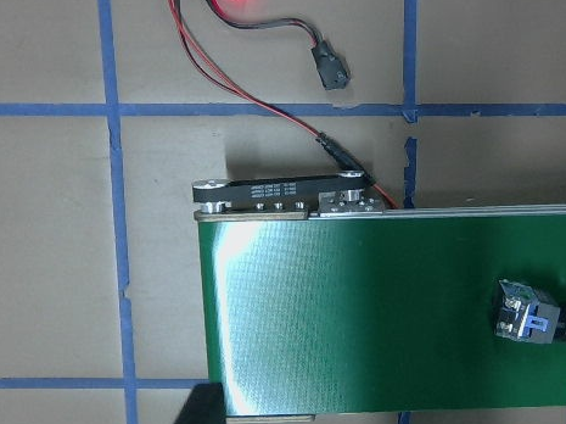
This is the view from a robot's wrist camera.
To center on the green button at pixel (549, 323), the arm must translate right.
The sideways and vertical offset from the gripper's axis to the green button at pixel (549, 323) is 125 mm right and 61 mm down.
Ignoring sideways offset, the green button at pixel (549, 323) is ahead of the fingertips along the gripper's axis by 228 mm.
